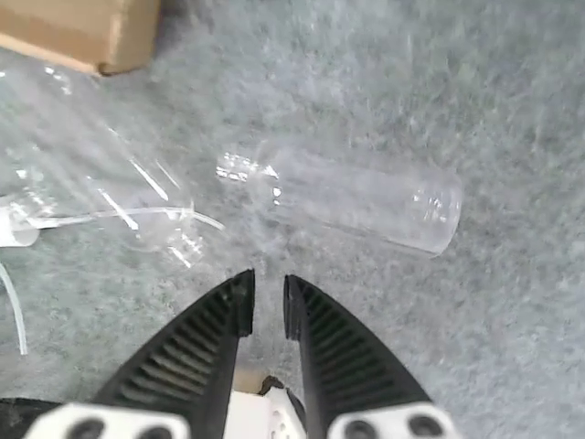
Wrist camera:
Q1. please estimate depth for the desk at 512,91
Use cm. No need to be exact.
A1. 20 cm.

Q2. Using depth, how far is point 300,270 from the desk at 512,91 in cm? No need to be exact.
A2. 14 cm.

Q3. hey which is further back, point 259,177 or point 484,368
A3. Point 484,368.

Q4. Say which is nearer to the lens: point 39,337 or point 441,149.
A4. Point 441,149.

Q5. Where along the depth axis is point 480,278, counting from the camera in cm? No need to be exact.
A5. 24 cm.

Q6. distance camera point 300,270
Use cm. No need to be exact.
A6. 24 cm.

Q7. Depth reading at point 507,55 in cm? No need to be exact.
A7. 20 cm.

